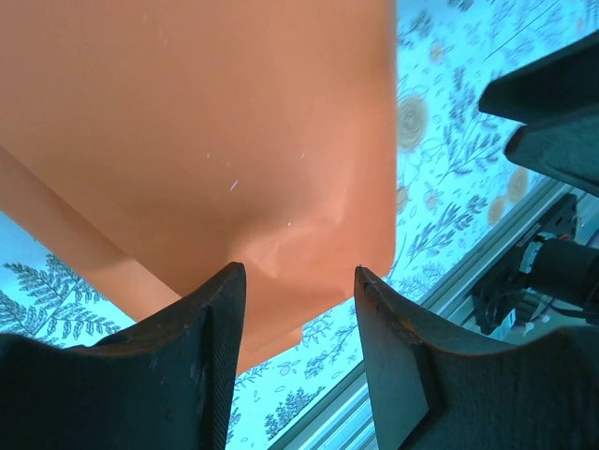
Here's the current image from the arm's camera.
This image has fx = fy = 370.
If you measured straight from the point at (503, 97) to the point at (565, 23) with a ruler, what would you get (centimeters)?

26.9

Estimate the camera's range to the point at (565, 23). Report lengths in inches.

13.4

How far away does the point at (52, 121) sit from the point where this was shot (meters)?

0.144

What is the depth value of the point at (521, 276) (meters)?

0.396

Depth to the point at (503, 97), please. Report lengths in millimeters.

166

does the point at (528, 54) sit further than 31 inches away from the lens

no

